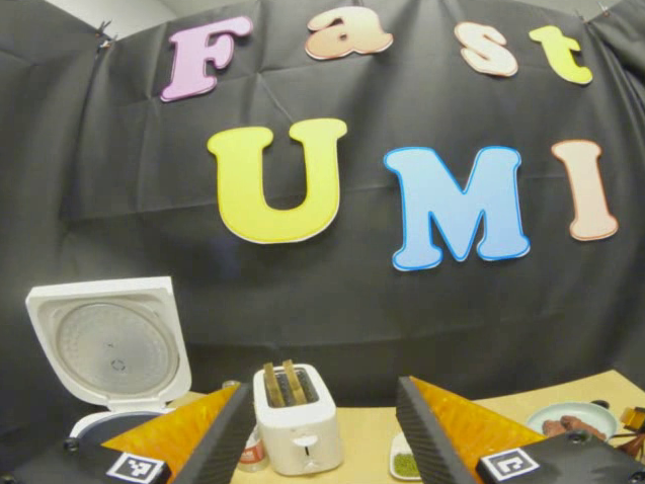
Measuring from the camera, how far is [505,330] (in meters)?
0.705

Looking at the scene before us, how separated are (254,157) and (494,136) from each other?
632 millimetres

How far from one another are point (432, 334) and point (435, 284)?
144 mm

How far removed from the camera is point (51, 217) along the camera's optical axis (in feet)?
2.362

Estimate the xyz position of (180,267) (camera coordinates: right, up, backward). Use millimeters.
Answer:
(-371, -77, -788)

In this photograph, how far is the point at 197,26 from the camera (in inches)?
32.11

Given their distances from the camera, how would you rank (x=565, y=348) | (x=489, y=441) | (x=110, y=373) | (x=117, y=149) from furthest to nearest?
(x=117, y=149)
(x=565, y=348)
(x=110, y=373)
(x=489, y=441)

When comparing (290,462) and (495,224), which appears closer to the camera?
(290,462)

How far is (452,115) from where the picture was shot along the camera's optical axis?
2.422 feet

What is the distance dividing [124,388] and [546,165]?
1121 millimetres

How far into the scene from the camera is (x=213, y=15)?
828 mm

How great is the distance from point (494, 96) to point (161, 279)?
93.5 cm

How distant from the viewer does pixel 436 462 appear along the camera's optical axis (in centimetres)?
7.7

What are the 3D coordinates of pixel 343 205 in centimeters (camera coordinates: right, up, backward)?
(5.1, 10.0, -76.2)

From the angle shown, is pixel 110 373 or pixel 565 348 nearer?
pixel 110 373

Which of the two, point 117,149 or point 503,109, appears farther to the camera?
point 117,149

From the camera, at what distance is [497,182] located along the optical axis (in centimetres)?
71.3

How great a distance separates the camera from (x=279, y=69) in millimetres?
795

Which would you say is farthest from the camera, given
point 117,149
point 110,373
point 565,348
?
point 117,149

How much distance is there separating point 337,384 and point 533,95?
1064 millimetres

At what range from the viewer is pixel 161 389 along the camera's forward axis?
1.538 ft

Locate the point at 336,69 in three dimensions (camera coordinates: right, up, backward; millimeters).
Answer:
(40, 543, -780)

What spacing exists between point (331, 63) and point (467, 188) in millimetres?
538
